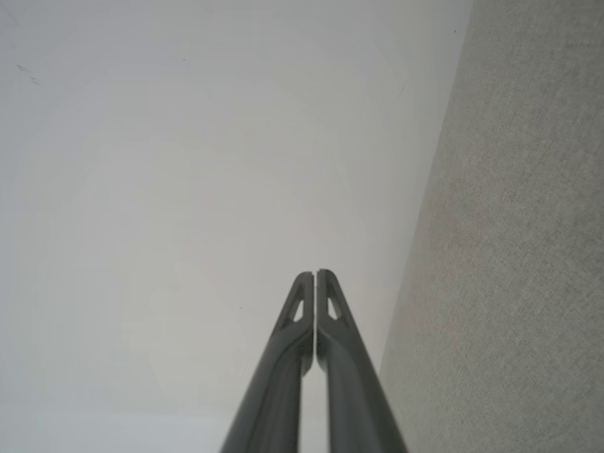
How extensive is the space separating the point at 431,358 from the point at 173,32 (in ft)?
1.77

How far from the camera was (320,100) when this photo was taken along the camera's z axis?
1.600ft

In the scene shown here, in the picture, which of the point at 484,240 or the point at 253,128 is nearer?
the point at 484,240

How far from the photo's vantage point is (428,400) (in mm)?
339

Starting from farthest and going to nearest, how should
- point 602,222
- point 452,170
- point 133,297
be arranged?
point 133,297 → point 452,170 → point 602,222

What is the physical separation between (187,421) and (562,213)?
96.2cm

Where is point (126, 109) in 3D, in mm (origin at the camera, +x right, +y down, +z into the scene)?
(-272, -181, 487)

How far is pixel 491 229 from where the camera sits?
230 mm

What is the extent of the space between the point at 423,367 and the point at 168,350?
0.58 metres

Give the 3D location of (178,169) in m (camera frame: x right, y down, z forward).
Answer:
(-0.208, -0.096, 0.533)

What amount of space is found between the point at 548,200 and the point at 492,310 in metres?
0.09

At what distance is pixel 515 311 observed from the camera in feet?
0.65

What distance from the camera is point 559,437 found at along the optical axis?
16.1cm

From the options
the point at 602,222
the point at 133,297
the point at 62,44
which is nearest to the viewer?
the point at 602,222

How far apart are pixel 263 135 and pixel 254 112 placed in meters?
0.04

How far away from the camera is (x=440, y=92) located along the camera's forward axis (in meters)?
0.48

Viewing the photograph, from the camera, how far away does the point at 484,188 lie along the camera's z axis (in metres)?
0.24

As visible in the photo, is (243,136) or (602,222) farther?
(243,136)

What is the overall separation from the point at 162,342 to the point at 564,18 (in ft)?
2.65

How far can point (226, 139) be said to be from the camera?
0.51 metres

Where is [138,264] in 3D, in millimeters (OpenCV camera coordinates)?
(-318, 75, 616)

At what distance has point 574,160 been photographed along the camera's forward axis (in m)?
0.16

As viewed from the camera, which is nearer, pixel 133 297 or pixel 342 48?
pixel 342 48
